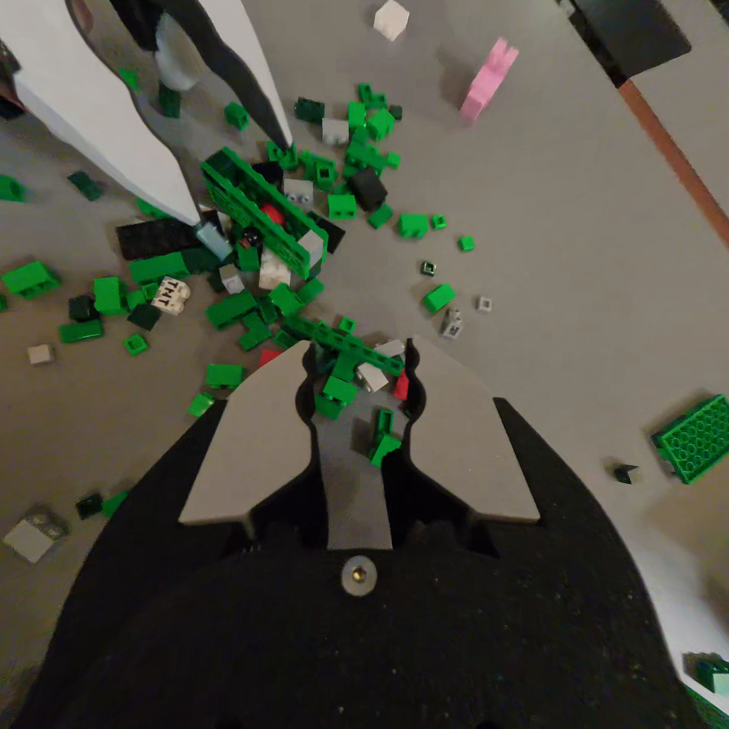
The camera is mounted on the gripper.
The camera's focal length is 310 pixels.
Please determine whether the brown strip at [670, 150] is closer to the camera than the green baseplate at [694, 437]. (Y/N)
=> N.
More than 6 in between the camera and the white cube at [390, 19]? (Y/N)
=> Y.
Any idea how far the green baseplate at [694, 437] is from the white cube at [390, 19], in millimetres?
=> I'd say 341 mm.
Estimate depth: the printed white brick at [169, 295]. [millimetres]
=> Maybe 150 mm.
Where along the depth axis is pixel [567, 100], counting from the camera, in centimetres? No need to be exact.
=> Depth: 24 cm.
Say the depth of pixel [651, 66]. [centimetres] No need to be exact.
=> Roughly 26 cm.
